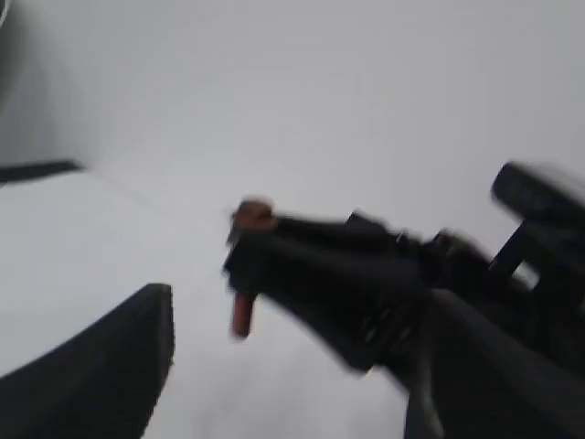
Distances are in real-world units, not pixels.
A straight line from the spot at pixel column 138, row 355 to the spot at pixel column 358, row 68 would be 53.4 cm long.
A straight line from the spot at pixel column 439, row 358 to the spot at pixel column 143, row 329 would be 6.8 cm long.
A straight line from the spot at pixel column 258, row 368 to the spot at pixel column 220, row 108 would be 35.7 cm long.
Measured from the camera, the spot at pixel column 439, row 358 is 10.8 cm away.
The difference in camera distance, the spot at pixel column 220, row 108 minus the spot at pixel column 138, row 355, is 55.5 cm.
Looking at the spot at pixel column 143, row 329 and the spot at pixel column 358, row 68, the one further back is the spot at pixel column 358, row 68.
